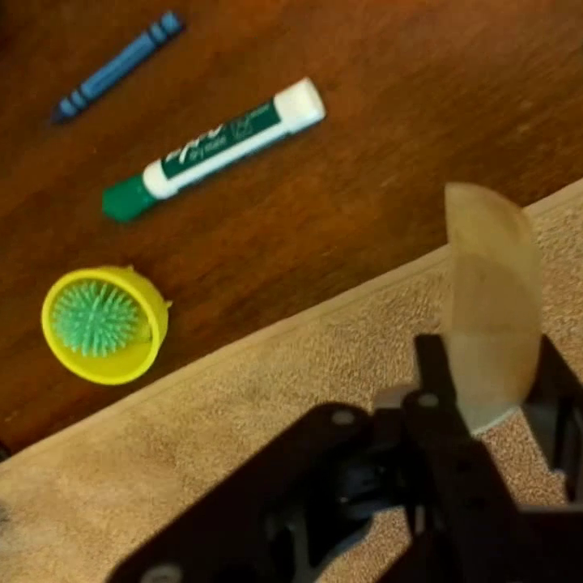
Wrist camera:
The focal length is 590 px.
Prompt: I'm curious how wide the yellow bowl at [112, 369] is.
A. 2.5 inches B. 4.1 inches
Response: A. 2.5 inches

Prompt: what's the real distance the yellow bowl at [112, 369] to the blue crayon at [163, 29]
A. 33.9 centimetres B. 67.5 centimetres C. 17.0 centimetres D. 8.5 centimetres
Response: C. 17.0 centimetres

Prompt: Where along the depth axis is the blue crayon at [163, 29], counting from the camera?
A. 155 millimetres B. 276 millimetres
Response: B. 276 millimetres

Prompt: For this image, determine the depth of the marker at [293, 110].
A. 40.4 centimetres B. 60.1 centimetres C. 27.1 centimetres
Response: C. 27.1 centimetres

